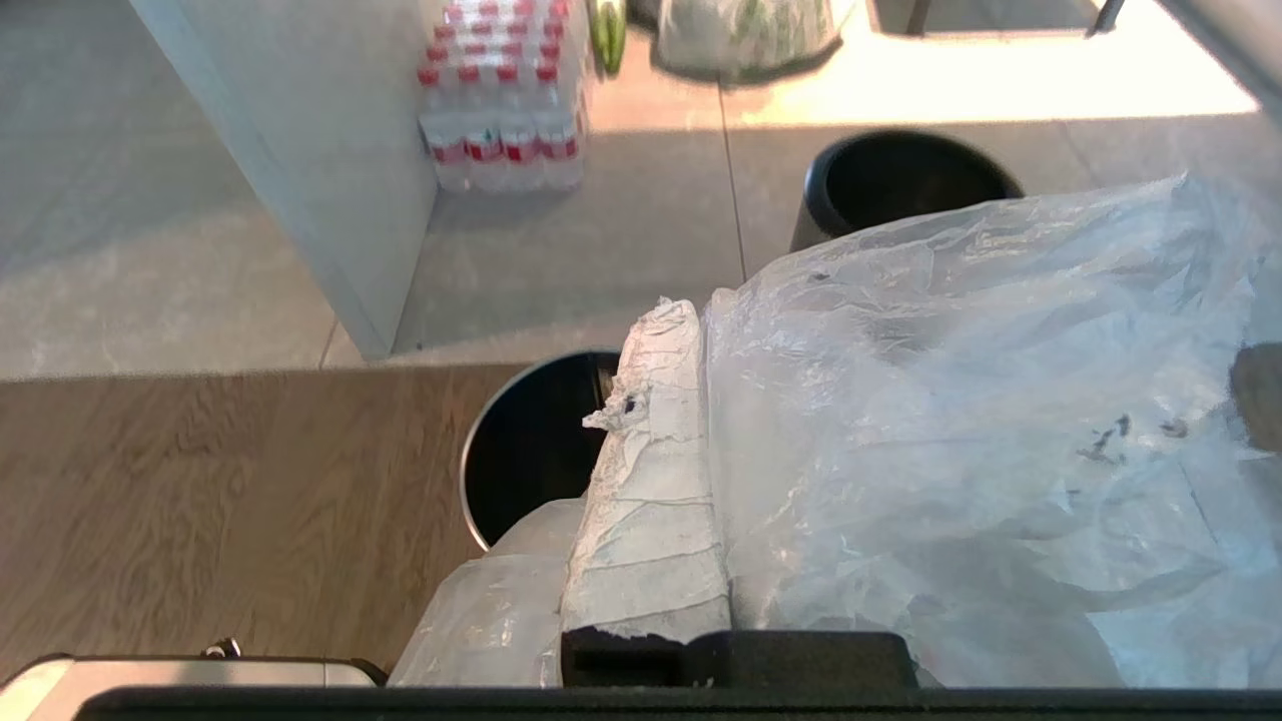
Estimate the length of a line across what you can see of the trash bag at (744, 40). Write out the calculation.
True size ≈ 36.0 cm
Edges: (657, 40), (836, 40)
Apparent size = 836 - 657 = 179 px
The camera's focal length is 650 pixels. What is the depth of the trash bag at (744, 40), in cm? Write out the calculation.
Distance from the camera = focal length × true size / apparent size = 650 × 36.0 / 179 = 130.7 cm
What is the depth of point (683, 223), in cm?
106.4
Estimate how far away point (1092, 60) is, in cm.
132.7
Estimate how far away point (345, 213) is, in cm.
80.4
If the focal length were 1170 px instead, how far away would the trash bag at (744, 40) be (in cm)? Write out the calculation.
Distance from the camera = focal length × true size / apparent size = 1170 × 36.0 / 179 = 235.3 cm
